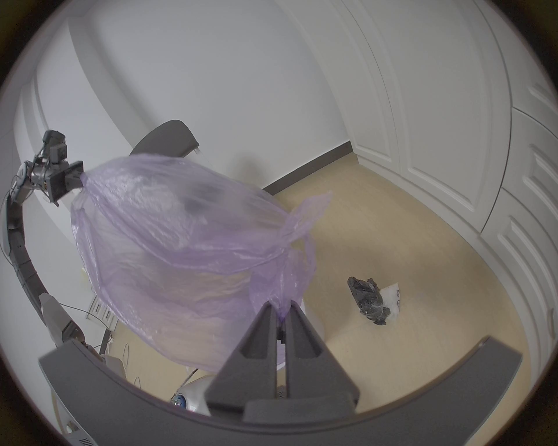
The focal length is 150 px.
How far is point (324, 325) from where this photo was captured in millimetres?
406

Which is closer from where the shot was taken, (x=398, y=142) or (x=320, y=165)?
(x=398, y=142)

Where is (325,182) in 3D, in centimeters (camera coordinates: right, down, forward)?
(30.1, -26.2, 93.1)

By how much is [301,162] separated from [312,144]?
0.151m

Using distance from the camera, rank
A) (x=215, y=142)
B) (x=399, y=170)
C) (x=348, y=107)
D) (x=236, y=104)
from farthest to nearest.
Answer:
(x=215, y=142), (x=236, y=104), (x=348, y=107), (x=399, y=170)

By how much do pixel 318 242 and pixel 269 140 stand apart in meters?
0.725

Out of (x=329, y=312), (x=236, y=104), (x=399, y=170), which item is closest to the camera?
(x=329, y=312)

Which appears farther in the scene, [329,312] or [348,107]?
[348,107]

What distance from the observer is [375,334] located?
312 mm

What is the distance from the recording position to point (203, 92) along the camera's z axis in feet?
2.199

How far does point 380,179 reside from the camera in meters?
0.691

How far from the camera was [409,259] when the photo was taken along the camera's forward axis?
390 mm

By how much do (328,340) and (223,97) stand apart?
1.264 metres

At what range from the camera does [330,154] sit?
1.017 m

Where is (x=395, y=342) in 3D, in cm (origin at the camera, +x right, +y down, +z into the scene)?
(31.0, 31.6, 26.8)

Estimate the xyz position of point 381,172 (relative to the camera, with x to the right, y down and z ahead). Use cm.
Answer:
(54.9, -27.3, 68.5)

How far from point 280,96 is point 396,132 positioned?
705mm

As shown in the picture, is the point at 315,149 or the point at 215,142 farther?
the point at 315,149

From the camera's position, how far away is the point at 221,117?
78.6 cm

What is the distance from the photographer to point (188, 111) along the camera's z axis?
2.368 ft

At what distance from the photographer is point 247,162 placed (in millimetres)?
983

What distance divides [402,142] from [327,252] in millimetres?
518

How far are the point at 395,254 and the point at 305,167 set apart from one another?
83.7 centimetres
